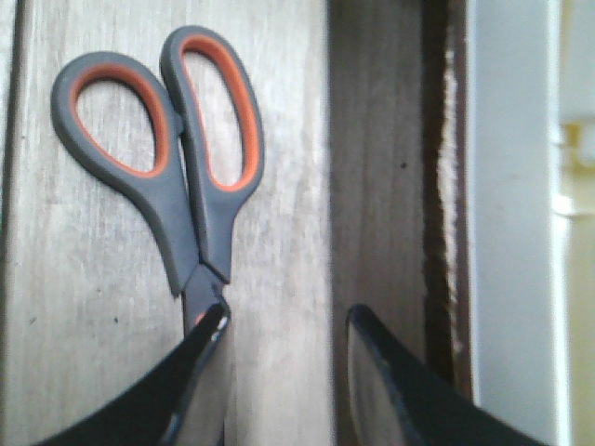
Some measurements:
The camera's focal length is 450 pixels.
est. distance the scissors located at 172,158 to pixel 13,85 (inches) = 2.3
est. distance pixel 157,392 to pixel 567,285 (inches) = 4.5
est. distance pixel 348,93 to pixel 53,203 (inches) = 6.2
est. distance pixel 573,163 to pixel 386,194 (inches) = 5.3
camera-to-scissors located at 172,158 distance (inches) = 7.1
pixel 13,85 distance to camera (inches) = 6.3
additional distance pixel 348,93 beyond pixel 53,203 (inches) = 3.4
depth offset pixel 386,194 relative to pixel 573,163 (inches) = 5.1
